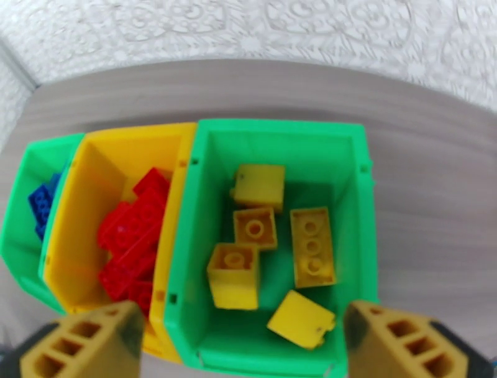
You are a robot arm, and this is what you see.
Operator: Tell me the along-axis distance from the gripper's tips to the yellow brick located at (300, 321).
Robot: ~4.6 centimetres
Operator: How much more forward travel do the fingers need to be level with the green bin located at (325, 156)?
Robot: ~12.4 centimetres
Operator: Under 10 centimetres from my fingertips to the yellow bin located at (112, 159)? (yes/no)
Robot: no
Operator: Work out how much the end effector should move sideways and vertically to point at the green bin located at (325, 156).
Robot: right: 5.7 centimetres; up: 2.1 centimetres
